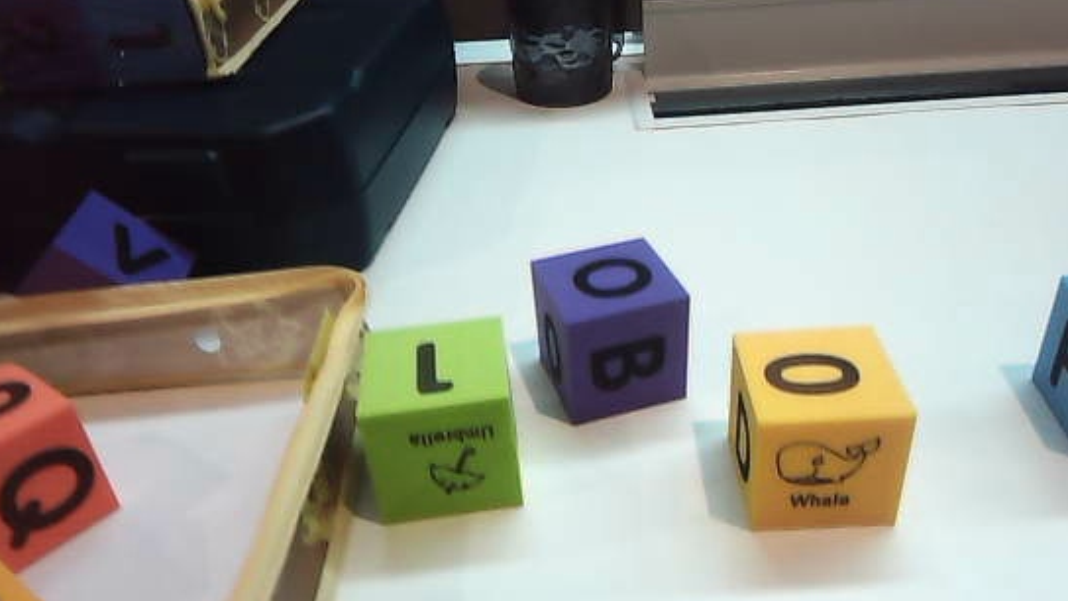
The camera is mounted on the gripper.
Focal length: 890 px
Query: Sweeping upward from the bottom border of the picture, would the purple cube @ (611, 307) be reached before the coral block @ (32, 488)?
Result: no
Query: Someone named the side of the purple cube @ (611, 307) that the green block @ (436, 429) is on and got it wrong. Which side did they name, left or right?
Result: right
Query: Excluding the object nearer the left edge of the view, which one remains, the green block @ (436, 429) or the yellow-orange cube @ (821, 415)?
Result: the yellow-orange cube
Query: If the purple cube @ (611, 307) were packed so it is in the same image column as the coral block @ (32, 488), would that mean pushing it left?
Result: yes
